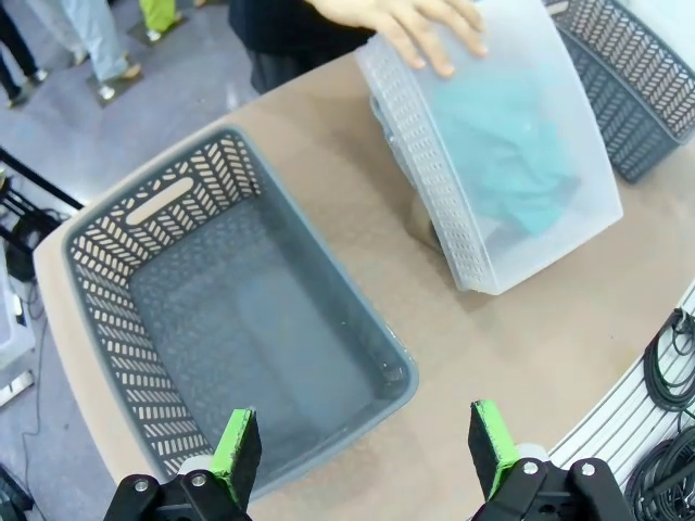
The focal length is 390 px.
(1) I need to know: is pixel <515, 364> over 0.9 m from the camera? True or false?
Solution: False
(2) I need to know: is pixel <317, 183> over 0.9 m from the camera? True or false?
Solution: False
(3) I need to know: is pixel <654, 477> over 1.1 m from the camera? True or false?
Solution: False
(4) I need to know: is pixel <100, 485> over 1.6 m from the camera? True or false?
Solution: False
